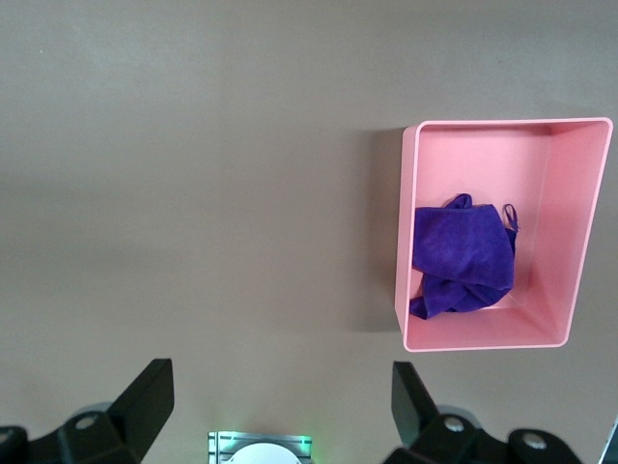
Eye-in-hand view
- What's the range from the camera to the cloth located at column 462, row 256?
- roughly 0.585 meters
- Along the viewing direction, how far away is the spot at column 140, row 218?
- roughly 0.578 meters
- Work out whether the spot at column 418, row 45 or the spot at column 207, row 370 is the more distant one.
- the spot at column 207, row 370
